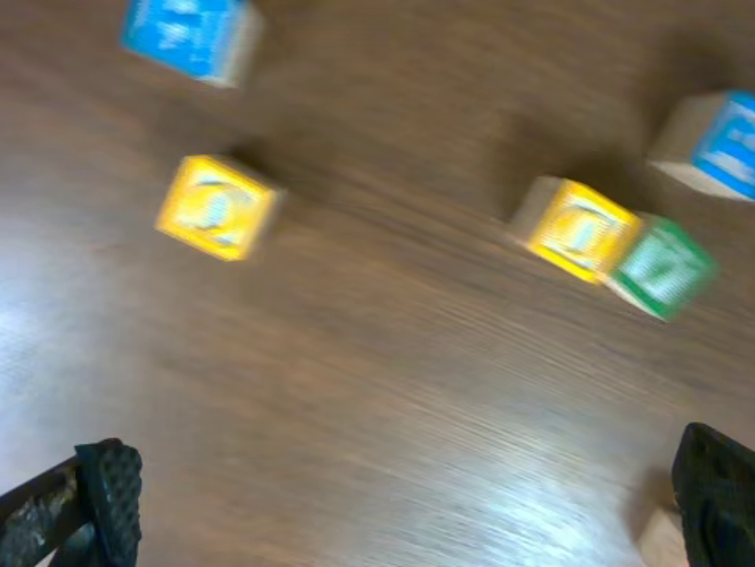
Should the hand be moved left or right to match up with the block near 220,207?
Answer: Easy: left.
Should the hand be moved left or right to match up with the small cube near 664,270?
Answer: Easy: right.
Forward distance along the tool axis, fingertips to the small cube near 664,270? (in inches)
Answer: About 4 inches, forward only.
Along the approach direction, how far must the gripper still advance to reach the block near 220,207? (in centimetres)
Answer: 11 centimetres.
